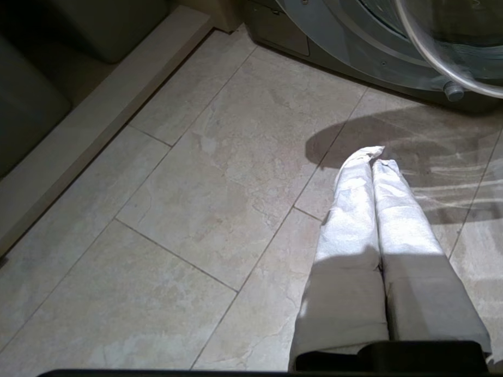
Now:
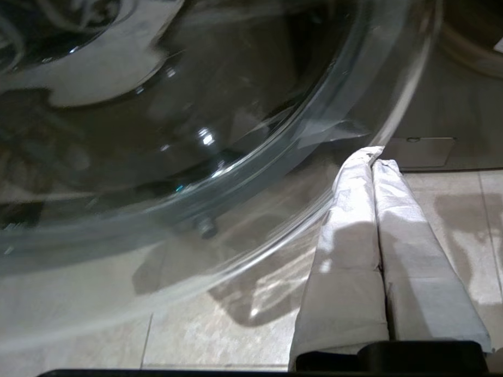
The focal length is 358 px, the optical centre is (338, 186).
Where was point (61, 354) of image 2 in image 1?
[171, 233]
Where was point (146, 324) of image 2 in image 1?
[244, 227]
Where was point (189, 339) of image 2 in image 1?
[279, 250]
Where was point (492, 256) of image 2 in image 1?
out of view
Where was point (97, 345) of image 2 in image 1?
[200, 234]
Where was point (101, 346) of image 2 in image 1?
[203, 235]
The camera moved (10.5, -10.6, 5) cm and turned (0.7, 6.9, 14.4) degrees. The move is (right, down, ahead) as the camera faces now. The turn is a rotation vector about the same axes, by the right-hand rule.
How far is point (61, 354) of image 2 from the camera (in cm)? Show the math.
Match in image 1: (171, 233)
Lens distortion: small
With the camera's turn undone = (171, 233) rotated by (-0.7, -6.9, -14.4) degrees = (134, 289)
Shift in x = 134 - 61 = 73 px
Pixels from centre = 134 - 338 = -204 px
Depth = (focal length * move right - pixels from centre * move ahead) / shift = (358 * 10.5 - (-204) * 5) / 73 = (3759 - (-1020)) / 73 = 4779 / 73 = 65.5 cm
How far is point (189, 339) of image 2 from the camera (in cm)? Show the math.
Match in image 1: (279, 250)
Lens distortion: small
With the camera's turn undone = (279, 250) rotated by (-0.7, -6.9, -14.4) degrees = (253, 275)
Shift in x = 253 - 189 = 64 px
Pixels from centre = 253 - 338 = -85 px
Depth = (focal length * move right - pixels from centre * move ahead) / shift = (358 * 10.5 - (-85) * 5) / 64 = (3759 - (-425)) / 64 = 4184 / 64 = 65.4 cm
